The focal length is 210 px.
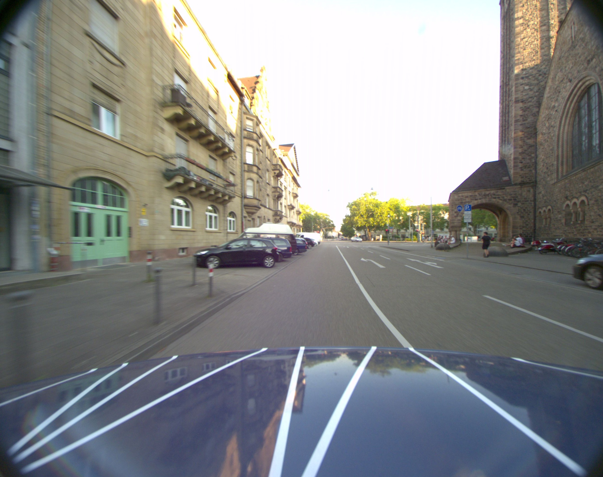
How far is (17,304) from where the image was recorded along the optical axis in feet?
15.2

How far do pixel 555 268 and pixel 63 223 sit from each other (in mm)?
20073

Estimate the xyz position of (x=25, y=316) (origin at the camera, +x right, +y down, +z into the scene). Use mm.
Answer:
(-5264, 1433, 4015)

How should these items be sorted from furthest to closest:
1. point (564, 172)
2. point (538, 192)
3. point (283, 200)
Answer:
point (283, 200), point (538, 192), point (564, 172)

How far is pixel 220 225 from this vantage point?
17.0 meters

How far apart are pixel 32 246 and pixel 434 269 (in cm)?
1514

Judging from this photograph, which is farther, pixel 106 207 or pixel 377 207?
pixel 377 207

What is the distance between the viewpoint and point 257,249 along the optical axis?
10356mm

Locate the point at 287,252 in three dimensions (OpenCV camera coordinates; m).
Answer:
(-0.94, 0.73, 12.95)

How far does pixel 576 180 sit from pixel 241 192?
27.0 m

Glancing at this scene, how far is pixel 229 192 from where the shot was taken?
19.2 meters

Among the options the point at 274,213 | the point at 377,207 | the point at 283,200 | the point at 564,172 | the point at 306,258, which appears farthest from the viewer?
the point at 377,207

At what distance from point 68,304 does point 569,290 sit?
13.0m

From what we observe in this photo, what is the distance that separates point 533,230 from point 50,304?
34.6 meters

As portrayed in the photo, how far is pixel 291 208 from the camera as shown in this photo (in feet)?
156

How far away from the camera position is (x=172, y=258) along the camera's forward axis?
38.9 feet

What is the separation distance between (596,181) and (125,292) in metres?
25.3

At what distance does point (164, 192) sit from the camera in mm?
11280

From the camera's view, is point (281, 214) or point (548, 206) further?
point (281, 214)

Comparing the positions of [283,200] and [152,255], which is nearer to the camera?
[152,255]

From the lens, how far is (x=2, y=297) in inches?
187

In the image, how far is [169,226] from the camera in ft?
38.3

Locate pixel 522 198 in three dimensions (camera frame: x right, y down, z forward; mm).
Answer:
(23466, -4505, 22643)
